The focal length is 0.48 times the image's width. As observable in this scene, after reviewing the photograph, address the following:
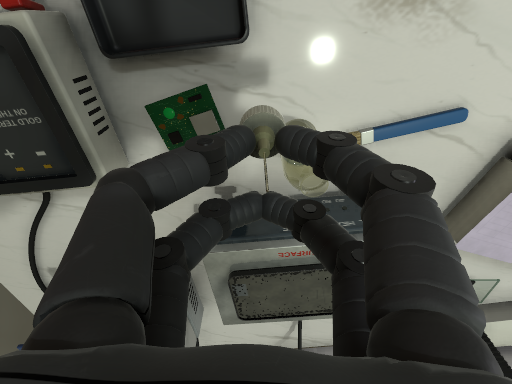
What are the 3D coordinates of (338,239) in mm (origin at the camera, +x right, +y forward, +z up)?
(35, 108, -20)

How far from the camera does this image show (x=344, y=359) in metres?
0.04

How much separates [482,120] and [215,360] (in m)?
0.31

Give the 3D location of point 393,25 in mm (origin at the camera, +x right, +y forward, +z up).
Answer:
(104, 193, 126)

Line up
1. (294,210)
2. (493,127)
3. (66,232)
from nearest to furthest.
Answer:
1. (294,210)
2. (493,127)
3. (66,232)

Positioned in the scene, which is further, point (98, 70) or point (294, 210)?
point (98, 70)

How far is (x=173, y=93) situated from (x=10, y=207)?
0.24 m

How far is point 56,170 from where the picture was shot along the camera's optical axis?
0.691 feet

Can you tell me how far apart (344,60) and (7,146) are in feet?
0.90

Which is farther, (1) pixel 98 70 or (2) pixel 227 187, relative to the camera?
(2) pixel 227 187

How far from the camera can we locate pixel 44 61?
0.17m

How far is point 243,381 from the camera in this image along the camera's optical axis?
0.098 feet

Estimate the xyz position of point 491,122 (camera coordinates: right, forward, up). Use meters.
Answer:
(0.217, 0.236, 0.064)

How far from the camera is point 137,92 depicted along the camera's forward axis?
0.22 meters

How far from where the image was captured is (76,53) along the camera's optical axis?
0.19 metres

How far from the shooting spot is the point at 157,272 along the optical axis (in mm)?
94

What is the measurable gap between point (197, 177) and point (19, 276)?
1.372 ft

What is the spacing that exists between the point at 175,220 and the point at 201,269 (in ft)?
0.29

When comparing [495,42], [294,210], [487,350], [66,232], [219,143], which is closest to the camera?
[487,350]

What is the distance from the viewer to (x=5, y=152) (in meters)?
0.20

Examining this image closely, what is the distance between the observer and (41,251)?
0.33 metres

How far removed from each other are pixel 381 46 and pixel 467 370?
22.8 cm

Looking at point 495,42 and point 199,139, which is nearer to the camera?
point 199,139
